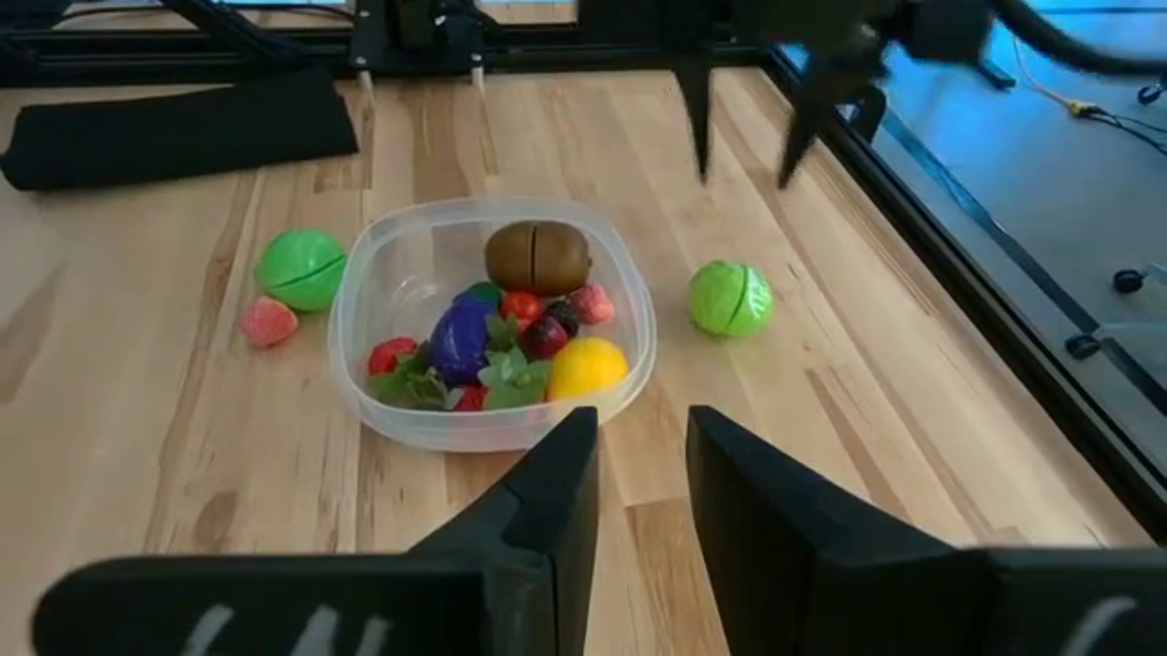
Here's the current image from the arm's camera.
Sweeping the gripper from the image's left edge toward its right edge, which object does it meet first, the pink strawberry near column 267, row 323 or the brown kiwi?
The pink strawberry
If this photo were rotated 180 degrees, would the pink strawberry near column 267, row 323 end up left of centre?
No
